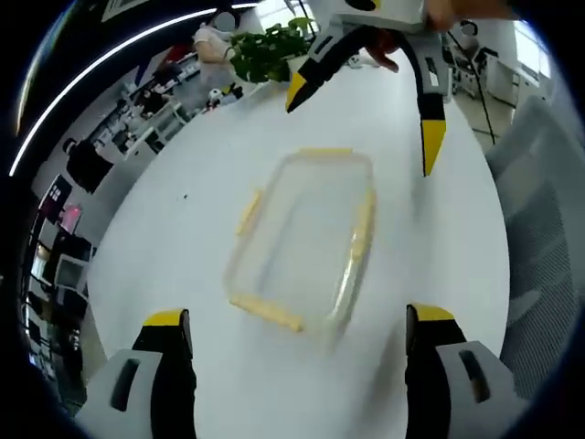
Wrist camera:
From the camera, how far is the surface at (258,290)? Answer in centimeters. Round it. about 22 centimeters
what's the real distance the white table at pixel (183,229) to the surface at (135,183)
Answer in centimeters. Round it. about 67 centimeters
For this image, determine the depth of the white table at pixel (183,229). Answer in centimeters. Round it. about 33 centimeters
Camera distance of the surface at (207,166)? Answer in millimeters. about 432 millimeters
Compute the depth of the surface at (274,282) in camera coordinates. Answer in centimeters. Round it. about 22 centimeters
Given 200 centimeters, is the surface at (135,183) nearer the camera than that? yes
